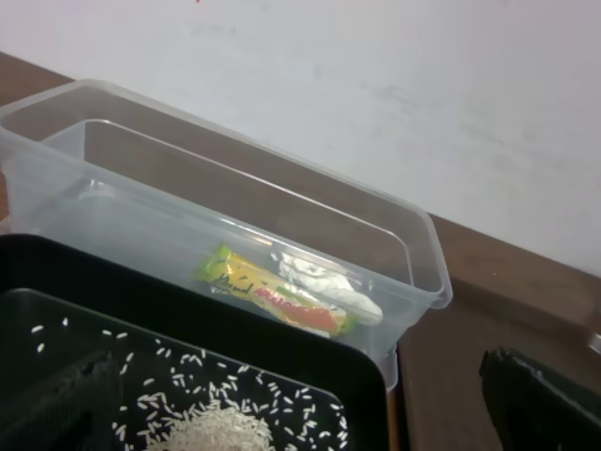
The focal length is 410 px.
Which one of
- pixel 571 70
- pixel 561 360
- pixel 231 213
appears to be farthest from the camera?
pixel 571 70

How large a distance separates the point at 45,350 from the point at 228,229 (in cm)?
13.1

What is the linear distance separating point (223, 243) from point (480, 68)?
44.0 cm

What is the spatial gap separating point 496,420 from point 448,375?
0.931 feet

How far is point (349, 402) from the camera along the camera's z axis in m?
0.282

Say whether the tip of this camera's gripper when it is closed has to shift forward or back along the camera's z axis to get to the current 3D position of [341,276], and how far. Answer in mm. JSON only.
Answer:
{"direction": "forward", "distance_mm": 162}

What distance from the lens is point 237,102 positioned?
22.43 inches

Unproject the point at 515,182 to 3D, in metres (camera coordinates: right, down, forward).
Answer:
(0.314, -0.063, 0.594)

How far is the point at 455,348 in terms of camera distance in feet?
1.254

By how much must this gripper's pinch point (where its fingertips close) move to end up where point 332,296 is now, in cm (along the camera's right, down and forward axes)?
(2.2, 1.3, 17.3)

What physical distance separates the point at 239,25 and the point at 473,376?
0.482m

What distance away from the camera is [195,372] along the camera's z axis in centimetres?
26.5

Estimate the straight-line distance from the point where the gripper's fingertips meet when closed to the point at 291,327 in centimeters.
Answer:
18.0

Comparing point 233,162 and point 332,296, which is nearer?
point 332,296

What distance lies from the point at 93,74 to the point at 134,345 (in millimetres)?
457

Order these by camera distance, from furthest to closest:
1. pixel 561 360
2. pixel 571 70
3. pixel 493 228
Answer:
pixel 493 228 > pixel 571 70 > pixel 561 360

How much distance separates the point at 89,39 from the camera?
545 mm

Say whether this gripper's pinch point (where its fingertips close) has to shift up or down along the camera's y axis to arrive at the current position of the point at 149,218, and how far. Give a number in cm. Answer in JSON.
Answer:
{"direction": "up", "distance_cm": 3.8}

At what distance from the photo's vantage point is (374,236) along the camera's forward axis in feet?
1.239

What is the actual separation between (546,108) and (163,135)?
0.490 metres

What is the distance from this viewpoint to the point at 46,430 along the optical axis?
0.070 metres

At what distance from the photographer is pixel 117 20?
0.530 metres

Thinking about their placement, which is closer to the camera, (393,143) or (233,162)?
(233,162)

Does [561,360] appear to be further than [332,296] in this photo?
Yes

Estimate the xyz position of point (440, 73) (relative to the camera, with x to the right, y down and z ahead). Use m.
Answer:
(0.182, -0.198, 0.528)

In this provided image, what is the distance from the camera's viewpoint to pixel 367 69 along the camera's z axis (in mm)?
533

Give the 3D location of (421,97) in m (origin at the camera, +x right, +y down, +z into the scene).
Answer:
(0.162, -0.172, 0.545)
